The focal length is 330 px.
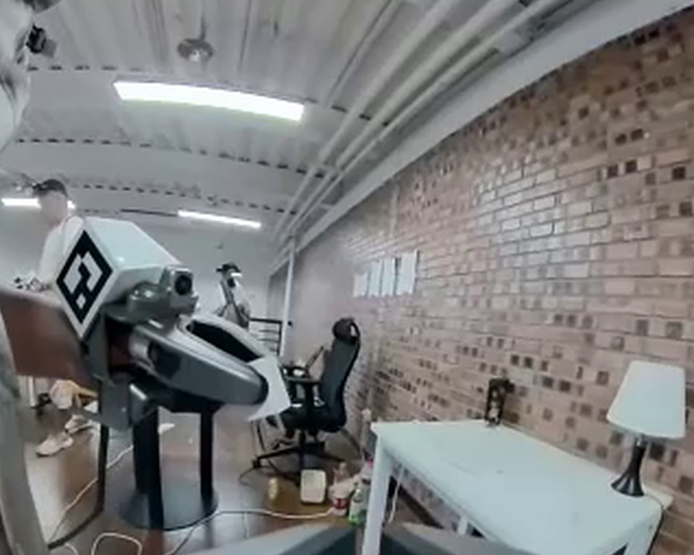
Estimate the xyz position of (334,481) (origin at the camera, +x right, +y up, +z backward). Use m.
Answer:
(-0.083, -1.158, -1.640)

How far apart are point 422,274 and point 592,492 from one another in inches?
63.15

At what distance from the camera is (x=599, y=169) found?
1.024m

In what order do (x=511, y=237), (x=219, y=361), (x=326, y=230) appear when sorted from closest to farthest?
(x=219, y=361), (x=511, y=237), (x=326, y=230)

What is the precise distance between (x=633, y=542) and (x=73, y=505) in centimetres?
241.0

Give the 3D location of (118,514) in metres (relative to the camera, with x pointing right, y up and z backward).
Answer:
(-1.222, -1.134, -1.223)

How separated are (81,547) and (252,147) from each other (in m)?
4.054

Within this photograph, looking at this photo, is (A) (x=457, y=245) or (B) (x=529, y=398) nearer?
(B) (x=529, y=398)

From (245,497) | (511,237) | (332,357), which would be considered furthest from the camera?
(332,357)

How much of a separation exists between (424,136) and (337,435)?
2.590m

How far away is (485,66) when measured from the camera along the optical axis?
1.795 m

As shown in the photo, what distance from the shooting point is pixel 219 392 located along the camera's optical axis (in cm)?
20.0

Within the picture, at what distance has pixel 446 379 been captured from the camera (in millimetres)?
1634

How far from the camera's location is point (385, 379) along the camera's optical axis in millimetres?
2302

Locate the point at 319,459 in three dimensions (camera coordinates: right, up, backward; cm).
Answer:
(-21.6, -131.3, -214.1)

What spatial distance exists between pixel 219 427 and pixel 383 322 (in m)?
1.775

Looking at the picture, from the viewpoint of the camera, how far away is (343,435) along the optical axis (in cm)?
277.6

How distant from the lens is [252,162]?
4.368 m

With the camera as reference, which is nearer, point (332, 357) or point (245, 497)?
point (245, 497)

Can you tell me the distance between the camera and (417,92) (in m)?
2.160

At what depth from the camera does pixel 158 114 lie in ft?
10.715

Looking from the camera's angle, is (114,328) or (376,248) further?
(376,248)

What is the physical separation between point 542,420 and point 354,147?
2468mm
